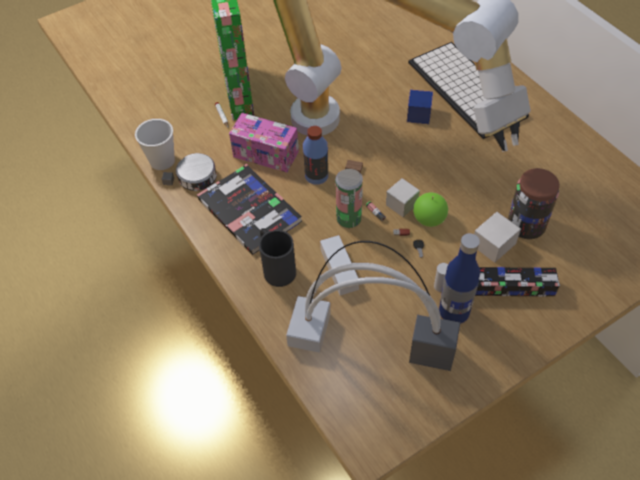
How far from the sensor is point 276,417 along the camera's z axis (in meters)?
1.99

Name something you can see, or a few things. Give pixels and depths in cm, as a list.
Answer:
- block [419,106]: 170.0 cm
- cup [154,136]: 167.6 cm

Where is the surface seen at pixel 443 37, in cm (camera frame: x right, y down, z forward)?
(31.3, -51.3, 191.5)

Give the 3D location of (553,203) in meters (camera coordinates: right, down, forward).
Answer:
(0.450, -0.070, 1.456)

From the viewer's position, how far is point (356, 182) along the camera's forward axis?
147.0 cm

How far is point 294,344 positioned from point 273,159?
17.57 inches

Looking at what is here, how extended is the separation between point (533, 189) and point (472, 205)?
0.590 feet

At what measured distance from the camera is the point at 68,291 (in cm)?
224.1

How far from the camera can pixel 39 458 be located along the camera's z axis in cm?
194.5

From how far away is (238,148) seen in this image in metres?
1.66

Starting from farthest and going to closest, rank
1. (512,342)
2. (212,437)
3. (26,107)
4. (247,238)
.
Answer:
(26,107), (212,437), (247,238), (512,342)

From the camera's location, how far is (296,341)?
138.9 cm

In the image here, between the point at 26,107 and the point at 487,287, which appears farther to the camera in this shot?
the point at 26,107

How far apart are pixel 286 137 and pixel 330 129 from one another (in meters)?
0.14

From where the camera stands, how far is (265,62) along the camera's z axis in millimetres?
1879

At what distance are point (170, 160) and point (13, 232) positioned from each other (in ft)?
3.15

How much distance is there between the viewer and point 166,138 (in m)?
1.68

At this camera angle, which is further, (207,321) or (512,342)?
(207,321)
